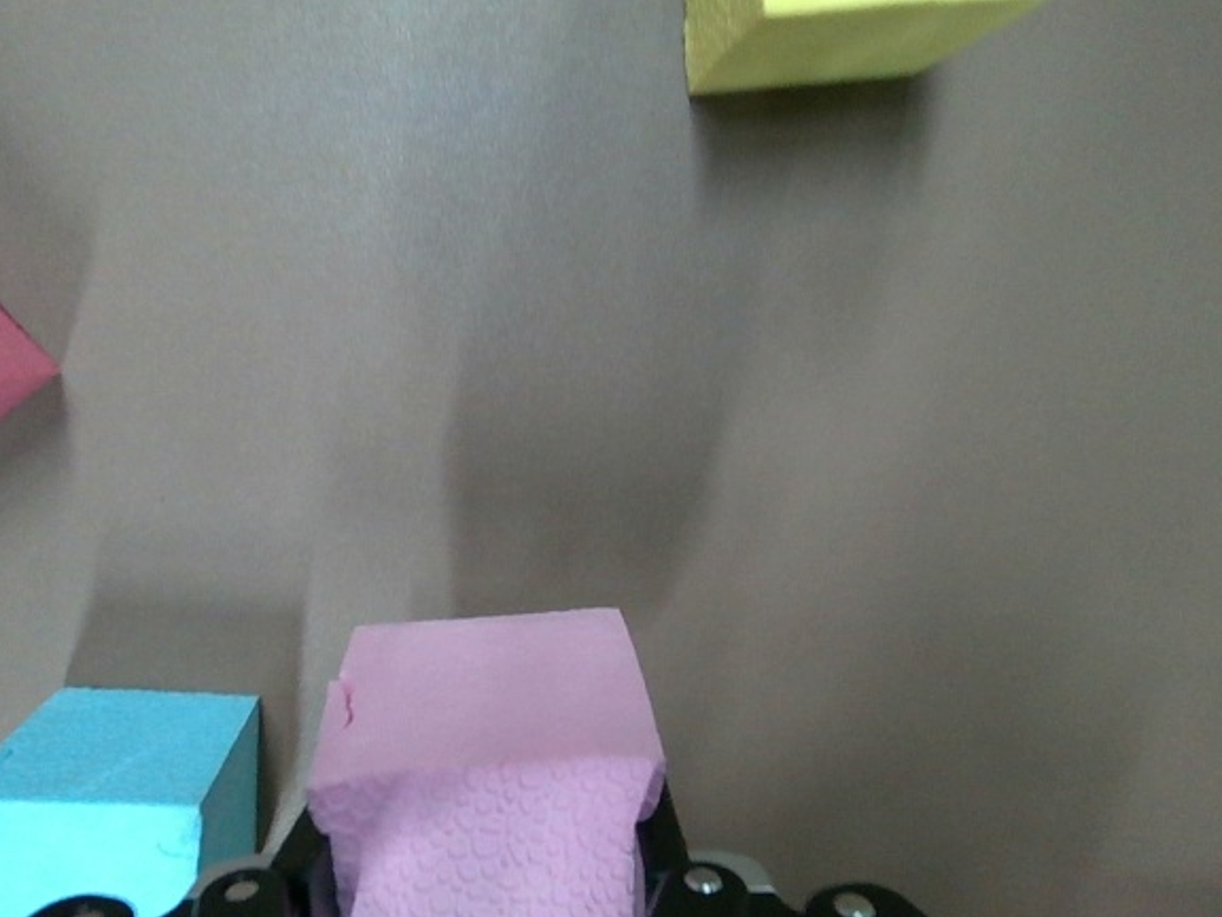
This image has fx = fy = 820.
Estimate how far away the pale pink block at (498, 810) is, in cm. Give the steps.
True size: about 5.4 cm
Edge pixels: (312, 810), (650, 810)
Size in pixels = 650 - 312 = 338 px
Depth = focal length * true size / size in pixels = 820 * 5.4 / 338 = 13.1 cm
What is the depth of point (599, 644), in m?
0.169
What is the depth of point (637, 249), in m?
0.229
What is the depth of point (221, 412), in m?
0.231
